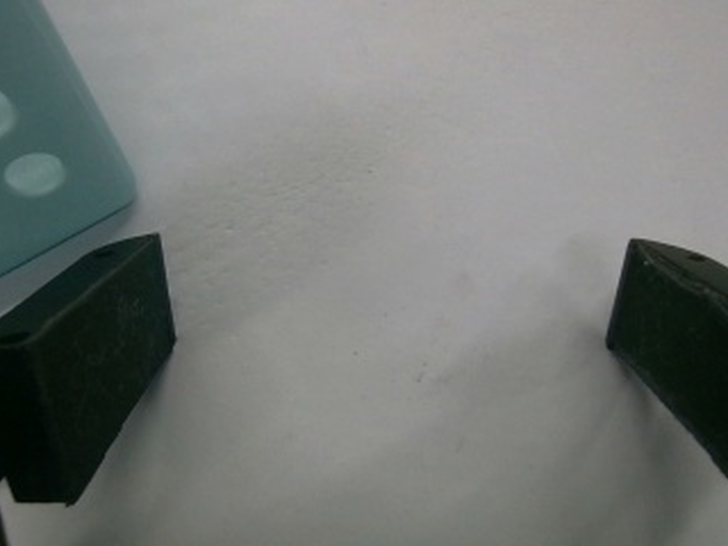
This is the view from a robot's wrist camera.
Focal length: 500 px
(1) How far away from the viewer does the spot at (x=228, y=267) sit?
A) 105 mm
B) 211 mm
C) 52 mm
D) 425 mm
Solution: A) 105 mm
(2) Can you tell how much farther the camera is from the spot at (x=474, y=185) than from the spot at (x=342, y=456)?
A) 14 mm
B) 27 mm
Solution: B) 27 mm
(3) What depth would a depth sensor at the camera report for the spot at (x=189, y=169)?
A) 115 mm
B) 54 mm
Solution: A) 115 mm
(4) Is the spot at (x=210, y=64) more remote from the camera than the spot at (x=37, y=208)?
A) Yes
B) No
Solution: A) Yes
(5) Work out how far the spot at (x=367, y=360) is from the camera's viewpoint.
A) 176 mm
B) 320 mm
C) 97 mm
D) 53 mm
Solution: C) 97 mm
(6) Straight-line distance, the spot at (x=210, y=64) to the spot at (x=228, y=267)?
A) 37 mm
B) 61 mm
Solution: B) 61 mm
